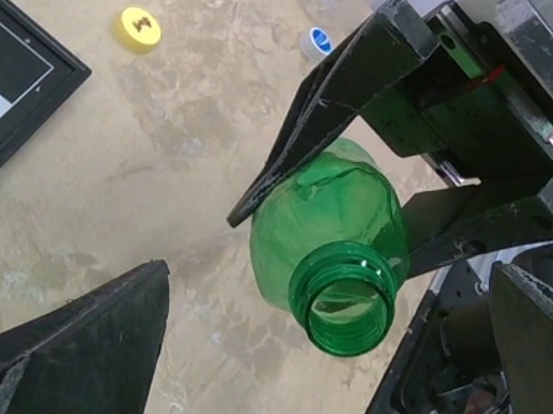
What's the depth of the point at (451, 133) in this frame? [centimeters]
21.4 centimeters
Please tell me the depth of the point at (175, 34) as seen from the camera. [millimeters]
428 millimeters
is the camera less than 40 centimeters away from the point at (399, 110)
Yes
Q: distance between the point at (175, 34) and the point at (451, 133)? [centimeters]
27.4 centimeters
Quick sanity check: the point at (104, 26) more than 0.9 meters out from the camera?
No
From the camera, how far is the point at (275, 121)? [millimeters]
468 millimeters
